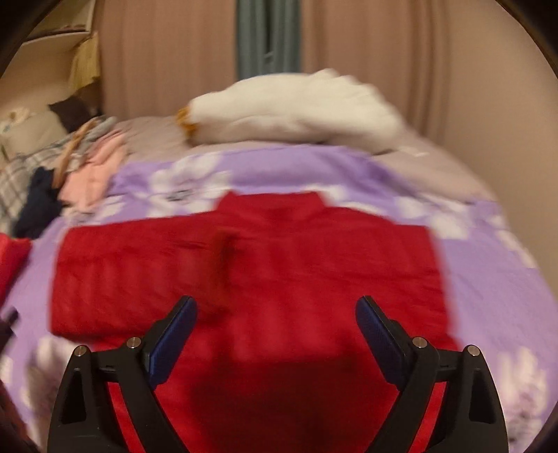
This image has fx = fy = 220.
Depth to pixel <401, 239>, please.
Depth: 257 mm.
So how far is pixel <320, 77> from pixel <358, 70>?
My estimate is 727 mm.
distance camera pixel <362, 227>
Approximately 289 mm.
From the camera's point of view, which is nearer: pixel <444, 120> or pixel <320, 77>?
Pixel <320, 77> is closer to the camera.
distance pixel <362, 227> and pixel <254, 155>
Approximately 290 mm.
What distance is pixel <254, 155> from the camera at?
Looks like 451 mm.
